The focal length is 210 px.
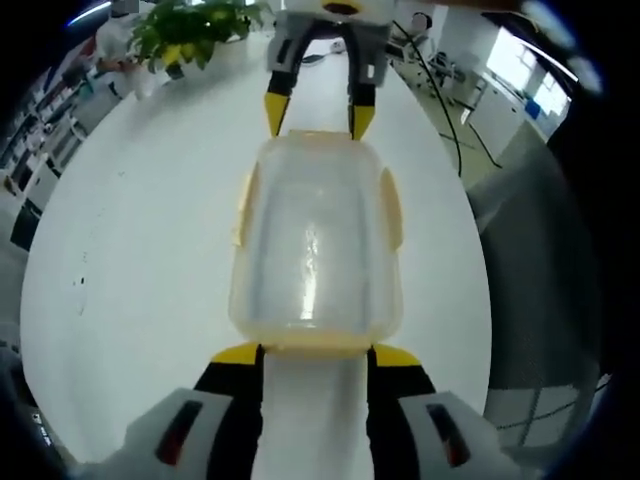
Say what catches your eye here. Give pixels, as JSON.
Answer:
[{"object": "clear plastic container", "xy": [315, 249]}, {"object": "potted plant", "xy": [191, 31]}, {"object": "white table", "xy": [130, 249]}]

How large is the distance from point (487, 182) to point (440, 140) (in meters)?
0.141

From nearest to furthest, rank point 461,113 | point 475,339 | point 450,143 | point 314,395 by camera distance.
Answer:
1. point 314,395
2. point 475,339
3. point 450,143
4. point 461,113

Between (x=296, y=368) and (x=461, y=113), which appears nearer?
(x=296, y=368)

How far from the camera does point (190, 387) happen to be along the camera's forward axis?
0.481 ft

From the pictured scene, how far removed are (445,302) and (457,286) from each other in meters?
0.028

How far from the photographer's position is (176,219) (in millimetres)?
220

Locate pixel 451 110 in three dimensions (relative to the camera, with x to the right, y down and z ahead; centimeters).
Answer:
(206.1, -211.8, 226.2)

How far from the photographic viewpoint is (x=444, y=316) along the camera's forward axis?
0.190 metres

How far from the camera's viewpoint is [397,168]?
10.72 inches

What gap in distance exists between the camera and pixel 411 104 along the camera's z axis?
1.243ft

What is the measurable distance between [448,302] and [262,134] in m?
0.343

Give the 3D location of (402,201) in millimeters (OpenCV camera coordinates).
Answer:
(106, -58, 247)

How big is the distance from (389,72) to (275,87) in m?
0.605

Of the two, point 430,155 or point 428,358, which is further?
point 430,155

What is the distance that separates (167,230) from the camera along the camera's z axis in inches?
8.42

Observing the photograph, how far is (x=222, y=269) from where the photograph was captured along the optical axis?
0.200m

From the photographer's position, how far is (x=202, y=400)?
51mm
